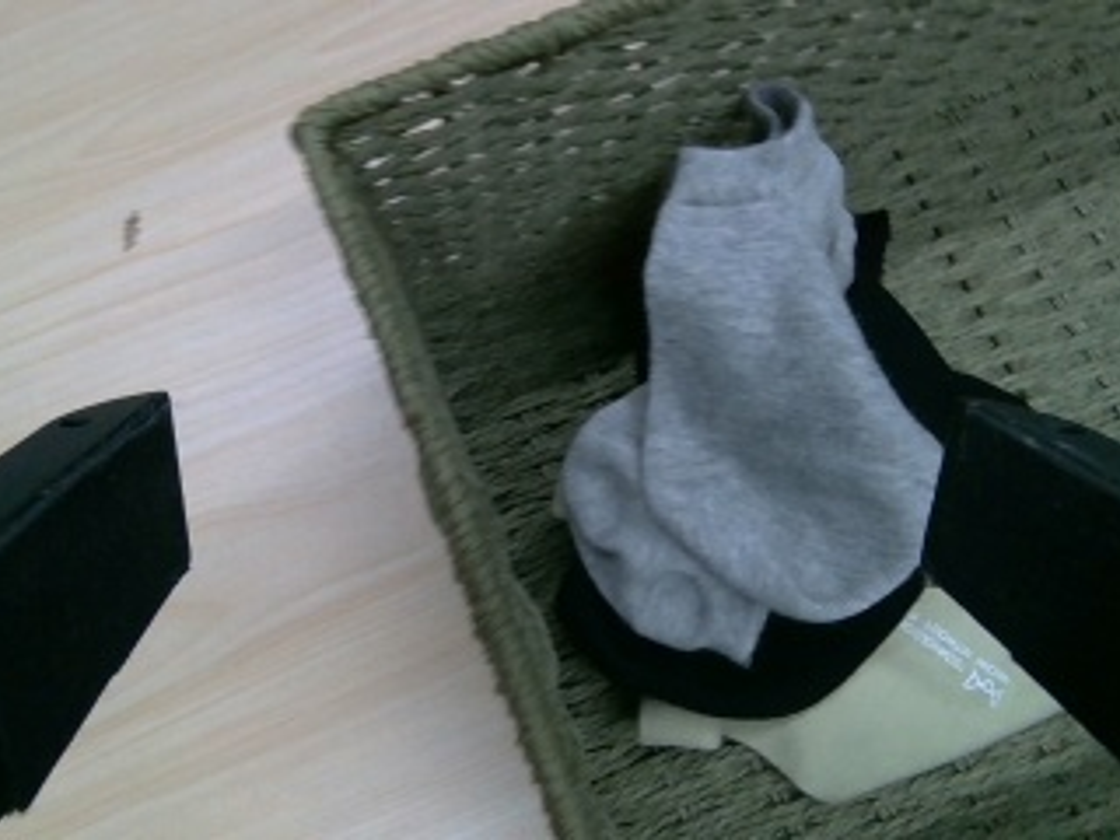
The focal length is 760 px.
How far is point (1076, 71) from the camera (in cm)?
27.3
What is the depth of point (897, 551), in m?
0.17
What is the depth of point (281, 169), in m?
0.29
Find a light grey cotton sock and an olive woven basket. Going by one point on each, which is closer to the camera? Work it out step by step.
Light grey cotton sock: pixel (747, 477), depth ~ 19.5 cm
Olive woven basket: pixel (1030, 124), depth ~ 27.0 cm
Compare the depths: 19.5 < 27.0
Closer to the camera: light grey cotton sock
